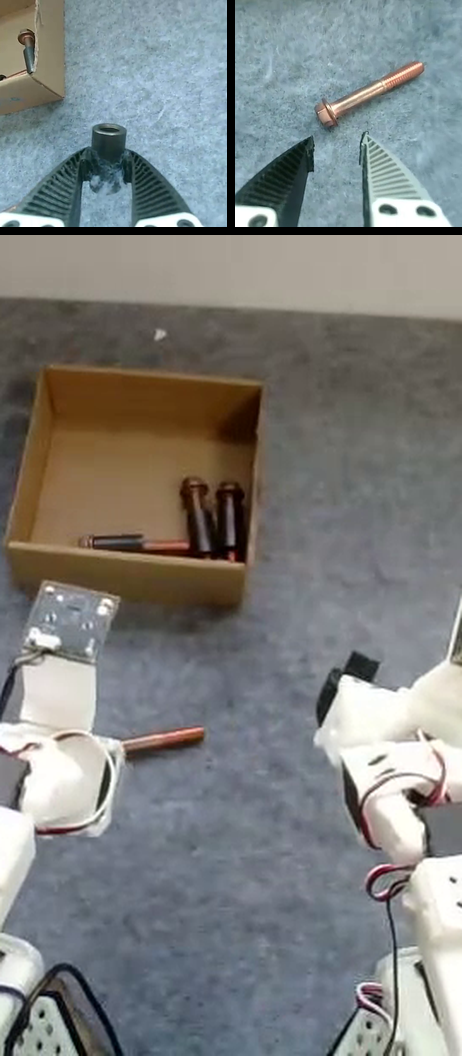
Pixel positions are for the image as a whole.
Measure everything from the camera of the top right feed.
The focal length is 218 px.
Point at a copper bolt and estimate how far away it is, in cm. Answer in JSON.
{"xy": [365, 93], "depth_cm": 13.8}
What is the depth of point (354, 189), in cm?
15.0
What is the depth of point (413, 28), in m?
0.14
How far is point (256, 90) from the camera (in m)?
0.15
